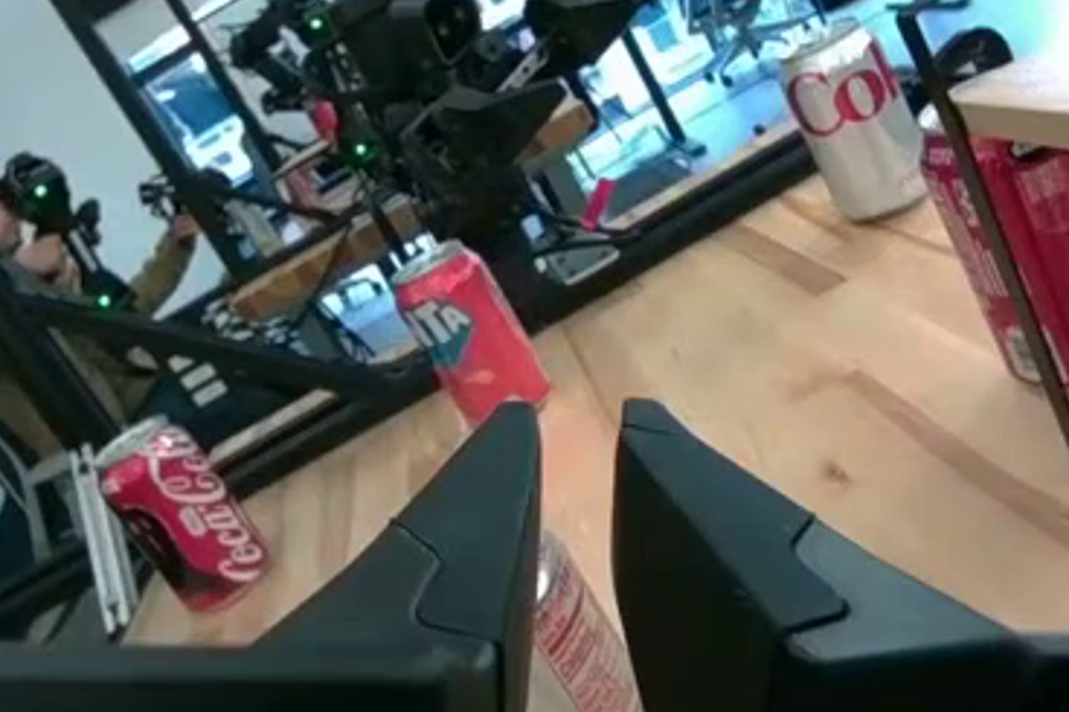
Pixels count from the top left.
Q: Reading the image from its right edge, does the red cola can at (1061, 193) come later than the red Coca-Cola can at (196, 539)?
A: No.
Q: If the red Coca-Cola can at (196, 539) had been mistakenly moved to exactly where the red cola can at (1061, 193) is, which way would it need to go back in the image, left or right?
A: Left.
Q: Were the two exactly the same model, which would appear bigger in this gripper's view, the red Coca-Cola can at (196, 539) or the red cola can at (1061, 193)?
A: The red cola can.
